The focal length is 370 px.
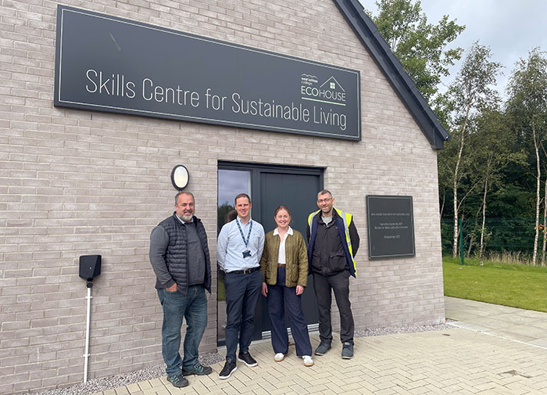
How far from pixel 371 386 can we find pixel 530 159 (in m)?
23.1

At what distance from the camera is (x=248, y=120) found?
5.17m

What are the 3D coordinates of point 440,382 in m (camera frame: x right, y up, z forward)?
(1.75, -1.93, 3.91)

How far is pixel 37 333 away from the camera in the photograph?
12.5 feet

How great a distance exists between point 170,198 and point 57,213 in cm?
122

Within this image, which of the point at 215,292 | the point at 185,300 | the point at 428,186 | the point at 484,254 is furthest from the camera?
the point at 484,254

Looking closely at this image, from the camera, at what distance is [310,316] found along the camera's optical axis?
572cm

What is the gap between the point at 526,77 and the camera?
20.0 m

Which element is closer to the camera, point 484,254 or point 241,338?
point 241,338

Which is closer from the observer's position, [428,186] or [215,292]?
[215,292]

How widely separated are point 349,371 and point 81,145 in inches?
155

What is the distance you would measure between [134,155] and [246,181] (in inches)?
62.9

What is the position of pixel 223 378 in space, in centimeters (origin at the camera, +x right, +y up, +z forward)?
(-54, -192, 398)

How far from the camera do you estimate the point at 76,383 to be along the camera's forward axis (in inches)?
155

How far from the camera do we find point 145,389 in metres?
3.76

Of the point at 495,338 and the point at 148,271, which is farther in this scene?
the point at 495,338

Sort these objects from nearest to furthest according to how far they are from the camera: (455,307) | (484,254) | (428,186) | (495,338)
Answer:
1. (495,338)
2. (428,186)
3. (455,307)
4. (484,254)

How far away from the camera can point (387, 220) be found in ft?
20.6

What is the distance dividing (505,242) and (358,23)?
15.8 meters

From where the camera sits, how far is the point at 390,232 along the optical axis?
6273mm

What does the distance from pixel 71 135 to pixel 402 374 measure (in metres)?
4.51

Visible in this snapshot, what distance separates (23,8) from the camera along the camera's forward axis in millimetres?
3975

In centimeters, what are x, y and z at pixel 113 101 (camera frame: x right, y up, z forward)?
(-186, 112, 434)
